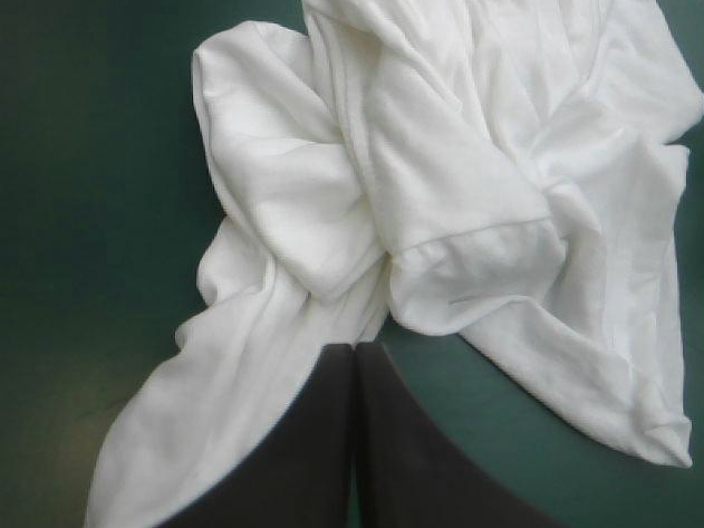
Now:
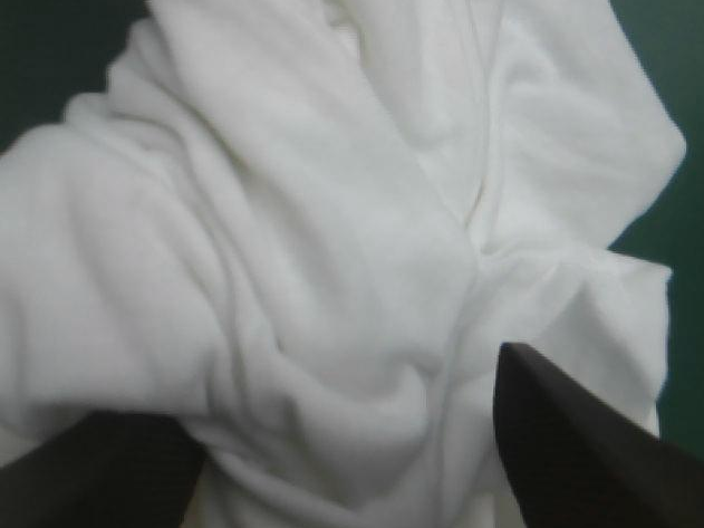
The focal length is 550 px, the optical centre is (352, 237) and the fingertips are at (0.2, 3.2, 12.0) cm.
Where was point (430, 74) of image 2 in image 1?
out of view
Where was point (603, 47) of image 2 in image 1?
[662, 42]
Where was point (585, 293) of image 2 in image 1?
[639, 144]
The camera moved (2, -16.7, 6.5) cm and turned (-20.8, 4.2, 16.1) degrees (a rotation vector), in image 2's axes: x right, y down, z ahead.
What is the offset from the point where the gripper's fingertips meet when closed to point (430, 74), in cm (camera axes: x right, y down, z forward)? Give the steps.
Same point in image 1: out of view, so can't triangulate
Estimated depth ≈ 12.4 cm
Right of the camera = (x − centre x) × depth ÷ focal length = (430 − 352) × 12.4 ÷ 550 = 1.8 cm
Down from the camera = (y − centre y) × depth ÷ focal length = (74 − 237) × 12.4 ÷ 550 = -3.7 cm
Offset = (right, down, depth) − fingertips = (1.8, -3.7, 12.4) − (0.2, 3.2, 12.0) = (1.6, -6.9, 0.4) cm
If I closed now, would that point be between the fingertips? no
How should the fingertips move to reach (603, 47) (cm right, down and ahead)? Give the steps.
Same point in image 1: (662, 42)
Lens distortion: small
Without the rotation = (662, 42) rotated by (20.8, -4.2, -16.1) degrees = (573, -314)
Shift in y = -314 − 47 = -361 px
Pixels from centre = -314 − 237 = -551 px
Depth = (focal length × move down − pixels from centre × move ahead) ÷ shift = (550 × (-16.7) − (-551) × 6.5) ÷ (-361) = (-9185 − (-3581.5)) ÷ (-361) = -5603.5 ÷ (-361) = 15.5 cm
Right of the camera = (x − centre x) × depth ÷ focal length = (603 − 352) × 15.5 ÷ 550 = 7.1 cm
Down from the camera = (y − centre y) × depth ÷ focal length = (47 − 237) × 15.5 ÷ 550 = -5.4 cm
Offset = (right, down, depth) − fingertips = (7.1, -5.4, 15.5) − (0.2, 3.2, 12.0) = (6.9, -8.6, 3.5) cm
If I closed now, would that point be between the fingertips? no
